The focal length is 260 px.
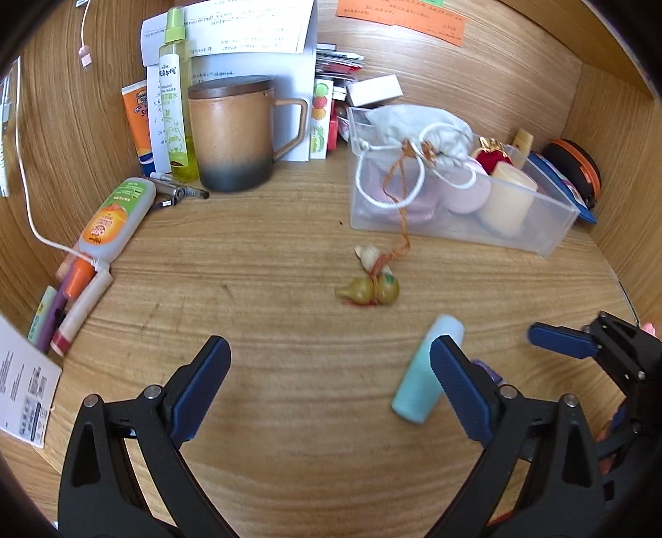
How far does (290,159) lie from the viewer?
30.2cm

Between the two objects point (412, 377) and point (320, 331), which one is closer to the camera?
point (412, 377)

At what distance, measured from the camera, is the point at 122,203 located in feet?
0.589

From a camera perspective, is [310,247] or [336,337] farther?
[310,247]

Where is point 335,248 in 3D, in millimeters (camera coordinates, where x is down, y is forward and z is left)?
(-15, 201, -4)

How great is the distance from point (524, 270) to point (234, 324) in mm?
269

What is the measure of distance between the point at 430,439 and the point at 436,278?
12.2 cm

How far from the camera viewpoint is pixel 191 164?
0.797ft

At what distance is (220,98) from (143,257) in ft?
0.494

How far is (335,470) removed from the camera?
96 millimetres

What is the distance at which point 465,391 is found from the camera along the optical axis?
7.3 cm

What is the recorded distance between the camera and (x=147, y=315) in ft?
0.462

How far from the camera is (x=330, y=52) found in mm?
235

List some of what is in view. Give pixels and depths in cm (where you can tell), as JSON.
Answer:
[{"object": "orange tube", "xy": [138, 120], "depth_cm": 20.2}, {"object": "orange note", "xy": [399, 18]}, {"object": "yellow-green spray bottle", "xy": [176, 103], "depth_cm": 18.6}, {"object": "brown lidded mug", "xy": [233, 132], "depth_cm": 19.4}, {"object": "printed sheet", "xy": [25, 397]}, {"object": "white cable", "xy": [25, 186]}]

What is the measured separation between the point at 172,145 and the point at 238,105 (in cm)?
10.9

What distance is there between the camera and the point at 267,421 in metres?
0.111

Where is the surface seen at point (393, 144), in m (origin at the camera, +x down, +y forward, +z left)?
(-0.095, 0.175, -0.048)

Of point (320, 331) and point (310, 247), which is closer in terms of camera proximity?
point (320, 331)
